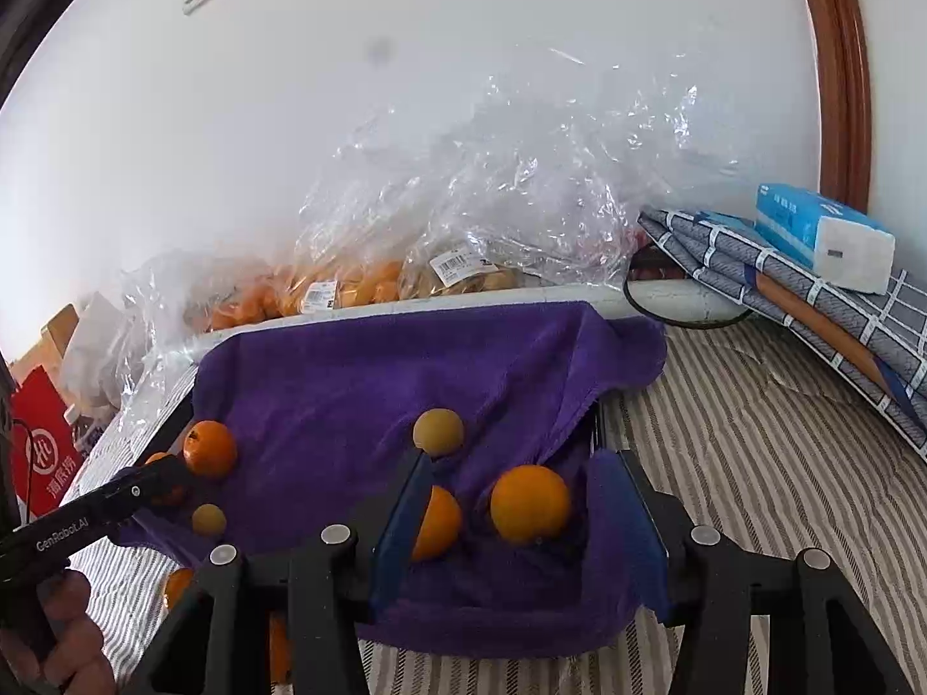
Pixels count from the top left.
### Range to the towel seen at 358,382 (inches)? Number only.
11

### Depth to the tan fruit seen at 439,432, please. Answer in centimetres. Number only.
20

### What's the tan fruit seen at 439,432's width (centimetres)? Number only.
3

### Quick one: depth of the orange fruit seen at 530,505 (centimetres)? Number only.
15

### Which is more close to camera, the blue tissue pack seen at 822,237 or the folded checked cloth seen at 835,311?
folded checked cloth

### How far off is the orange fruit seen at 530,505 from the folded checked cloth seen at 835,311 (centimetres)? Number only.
20

